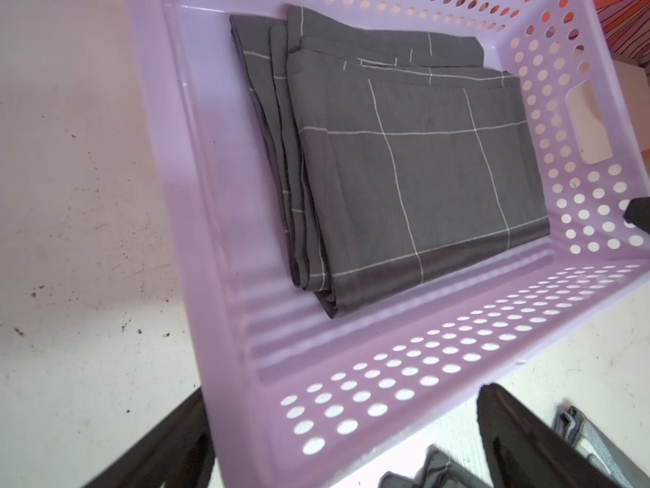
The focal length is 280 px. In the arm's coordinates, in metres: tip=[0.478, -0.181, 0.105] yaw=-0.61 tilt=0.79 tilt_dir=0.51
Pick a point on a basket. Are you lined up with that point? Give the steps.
Basket: pixel (284, 363)
Spot straight below the gripper: (294, 360)
Offset right in the picture: about -0.007 m
Offset up in the picture: about -0.001 m
Picture right, in the arm's axes = (cos(yaw), sin(yaw)) = (cos(-0.61), sin(-0.61)) = (0.820, -0.573)
Picture up, in the arm's axes = (-sin(yaw), cos(yaw)) = (0.573, 0.820)
Move = offset right * picture right + offset up * picture up = -0.007 * (0.820, -0.573) + (-0.001) * (0.573, 0.820) = (-0.006, 0.003) m
Target = tip + move = (0.478, -0.181) + (-0.006, 0.003) = (0.472, -0.178) m
Length of the move = sqrt((-0.006)^2 + 0.003^2) = 0.007 m
Lined up (within 0.02 m)? 0.007 < 0.02, so yes
